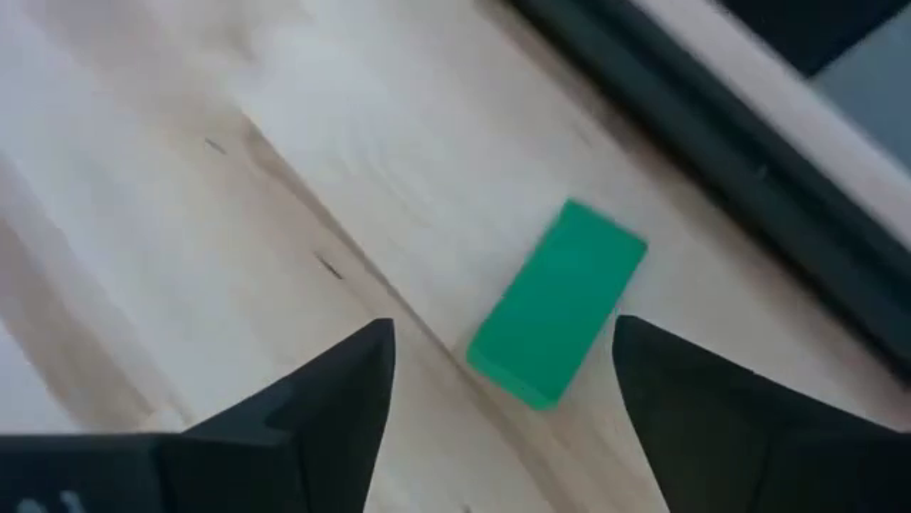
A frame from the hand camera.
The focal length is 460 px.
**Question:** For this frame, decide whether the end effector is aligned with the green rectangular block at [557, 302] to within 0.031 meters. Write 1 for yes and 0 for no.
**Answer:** 1

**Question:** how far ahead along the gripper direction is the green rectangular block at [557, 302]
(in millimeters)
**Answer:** About 26 millimeters.

